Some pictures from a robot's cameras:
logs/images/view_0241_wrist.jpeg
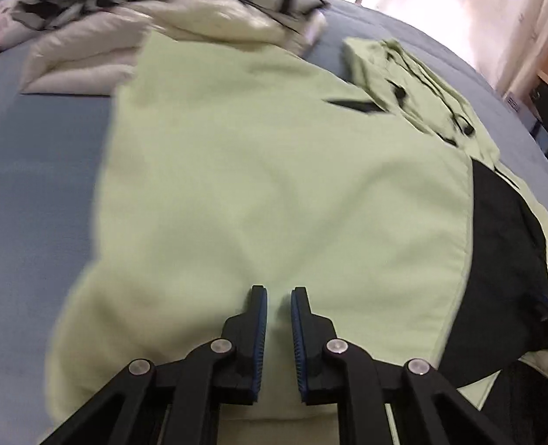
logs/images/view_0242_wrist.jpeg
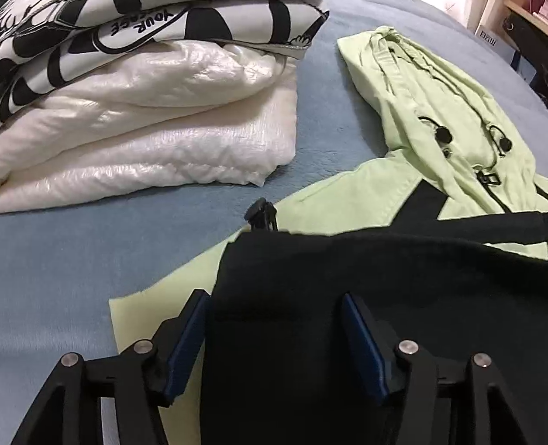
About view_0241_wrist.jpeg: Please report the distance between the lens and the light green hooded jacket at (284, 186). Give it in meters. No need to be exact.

0.15 meters.

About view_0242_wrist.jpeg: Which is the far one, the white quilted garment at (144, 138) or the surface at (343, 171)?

The surface at (343, 171).

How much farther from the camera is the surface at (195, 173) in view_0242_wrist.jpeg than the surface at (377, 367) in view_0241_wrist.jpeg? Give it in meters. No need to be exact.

0.09 meters.

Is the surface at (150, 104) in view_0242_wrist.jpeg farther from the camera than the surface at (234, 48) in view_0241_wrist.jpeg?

No.

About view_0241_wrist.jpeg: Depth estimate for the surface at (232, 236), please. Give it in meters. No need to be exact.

0.13 meters.

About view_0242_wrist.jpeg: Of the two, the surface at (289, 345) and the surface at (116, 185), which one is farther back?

The surface at (116, 185).

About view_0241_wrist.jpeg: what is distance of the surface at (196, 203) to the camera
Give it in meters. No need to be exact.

0.13 meters.

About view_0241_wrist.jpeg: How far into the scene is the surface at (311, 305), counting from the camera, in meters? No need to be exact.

0.12 meters.

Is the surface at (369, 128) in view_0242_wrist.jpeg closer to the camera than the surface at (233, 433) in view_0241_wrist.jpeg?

No.

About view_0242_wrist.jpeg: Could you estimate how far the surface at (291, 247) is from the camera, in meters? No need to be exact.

0.12 meters.

